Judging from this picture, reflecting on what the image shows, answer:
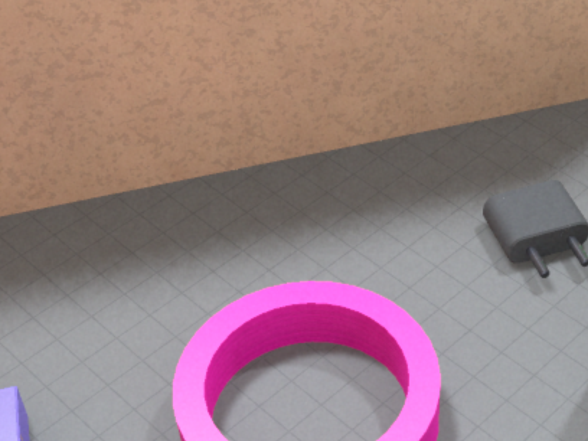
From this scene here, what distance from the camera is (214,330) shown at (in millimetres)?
471

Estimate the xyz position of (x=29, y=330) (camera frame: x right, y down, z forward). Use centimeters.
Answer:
(-10.8, 4.5, 51.0)

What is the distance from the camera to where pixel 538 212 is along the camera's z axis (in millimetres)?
516

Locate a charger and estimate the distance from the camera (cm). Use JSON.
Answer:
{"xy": [538, 224], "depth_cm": 51.1}

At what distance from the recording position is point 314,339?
49.3cm

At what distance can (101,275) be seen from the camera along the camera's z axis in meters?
0.529

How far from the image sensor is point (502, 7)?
21.38 inches

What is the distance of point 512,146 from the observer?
57.2 cm

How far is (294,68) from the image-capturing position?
54.0 cm

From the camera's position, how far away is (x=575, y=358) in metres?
0.479
